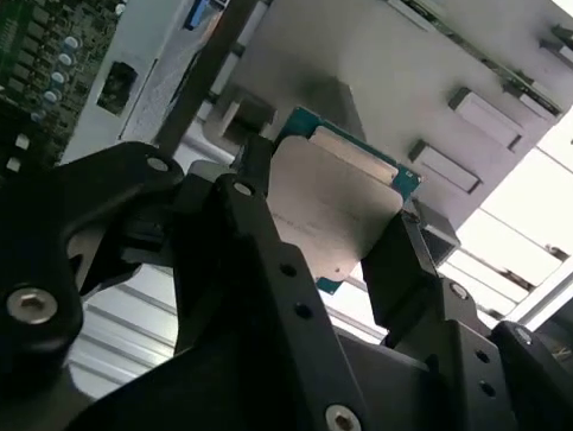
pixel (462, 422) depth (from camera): 7.3 cm
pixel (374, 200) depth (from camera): 14.1 cm
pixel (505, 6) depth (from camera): 30.5 cm
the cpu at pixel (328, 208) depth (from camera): 14.2 cm
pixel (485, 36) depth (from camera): 31.3 cm
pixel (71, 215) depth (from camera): 8.1 cm
